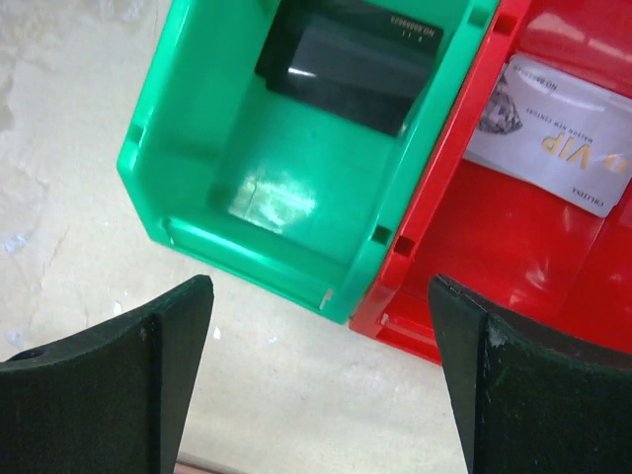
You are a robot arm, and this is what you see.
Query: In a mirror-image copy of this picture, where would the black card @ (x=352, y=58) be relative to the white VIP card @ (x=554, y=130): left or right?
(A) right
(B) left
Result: A
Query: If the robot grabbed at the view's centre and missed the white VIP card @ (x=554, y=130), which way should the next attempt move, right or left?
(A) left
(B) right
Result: B
